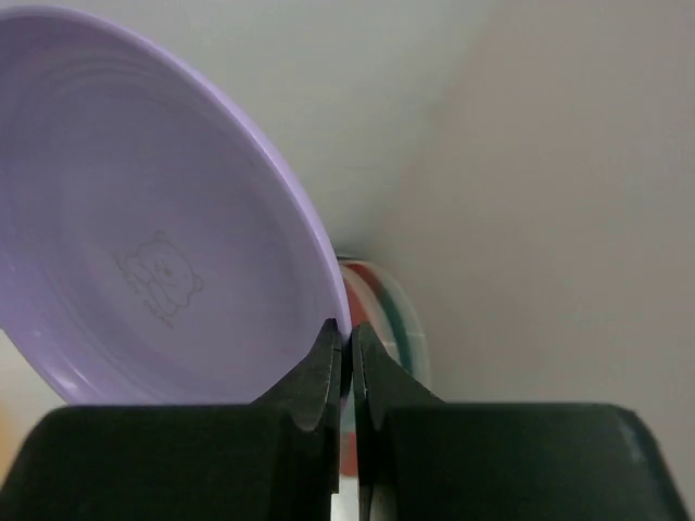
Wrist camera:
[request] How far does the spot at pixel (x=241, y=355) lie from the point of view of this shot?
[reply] Looking through the camera, the spot at pixel (x=241, y=355) is about 17.8 cm away.
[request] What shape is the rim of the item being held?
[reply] Round
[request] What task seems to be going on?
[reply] Moving a plate
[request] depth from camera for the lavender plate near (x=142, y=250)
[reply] The depth of the lavender plate near (x=142, y=250) is 17.0 cm.
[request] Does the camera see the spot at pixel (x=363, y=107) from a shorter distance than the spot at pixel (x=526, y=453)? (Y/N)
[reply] N
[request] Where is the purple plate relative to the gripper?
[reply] The purple plate's edge is between the gripper's two black fingers.
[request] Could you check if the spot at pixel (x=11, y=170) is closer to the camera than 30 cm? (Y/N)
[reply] Y
